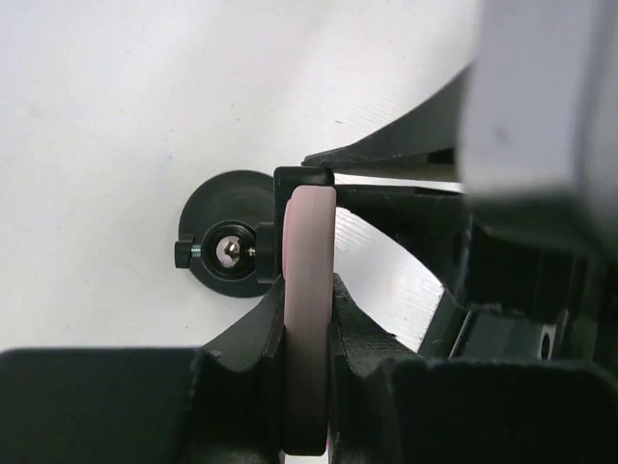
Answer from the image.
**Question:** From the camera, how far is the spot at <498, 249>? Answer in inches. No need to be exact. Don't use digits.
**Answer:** Four inches.

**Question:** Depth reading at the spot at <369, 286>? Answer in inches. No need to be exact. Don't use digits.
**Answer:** Twelve inches.

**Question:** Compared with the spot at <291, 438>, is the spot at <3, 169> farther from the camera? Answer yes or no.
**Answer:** Yes.

